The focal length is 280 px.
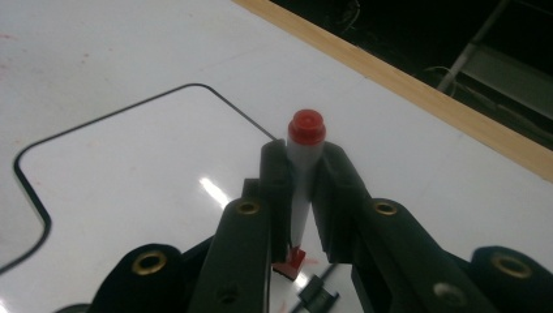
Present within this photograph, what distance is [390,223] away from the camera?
0.214 ft

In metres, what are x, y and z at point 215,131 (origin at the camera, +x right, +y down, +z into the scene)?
(-0.051, -0.021, 0.239)

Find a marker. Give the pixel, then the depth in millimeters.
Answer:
[300,189], 97 millimeters

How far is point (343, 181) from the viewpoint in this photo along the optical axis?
0.257 feet

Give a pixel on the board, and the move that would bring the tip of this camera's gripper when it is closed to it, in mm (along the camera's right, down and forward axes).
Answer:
(132, 157), offset (-114, -6, 95)

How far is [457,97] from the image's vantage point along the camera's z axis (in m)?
1.48

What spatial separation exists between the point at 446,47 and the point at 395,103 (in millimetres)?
1406

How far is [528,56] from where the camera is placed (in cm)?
120.6

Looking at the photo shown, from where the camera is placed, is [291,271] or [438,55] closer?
[291,271]

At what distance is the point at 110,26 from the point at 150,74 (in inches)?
4.27

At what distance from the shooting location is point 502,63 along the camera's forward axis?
50.30 inches

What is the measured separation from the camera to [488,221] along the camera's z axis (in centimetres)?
22.4

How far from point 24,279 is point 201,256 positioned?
14.1 centimetres

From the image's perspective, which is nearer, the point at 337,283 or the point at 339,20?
the point at 337,283

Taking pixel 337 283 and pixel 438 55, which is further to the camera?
pixel 438 55

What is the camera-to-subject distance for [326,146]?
0.320ft

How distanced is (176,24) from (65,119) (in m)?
0.19

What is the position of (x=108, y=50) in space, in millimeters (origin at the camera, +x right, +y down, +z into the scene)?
(-176, -112, 297)

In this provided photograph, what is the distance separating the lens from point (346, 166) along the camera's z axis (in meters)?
0.09
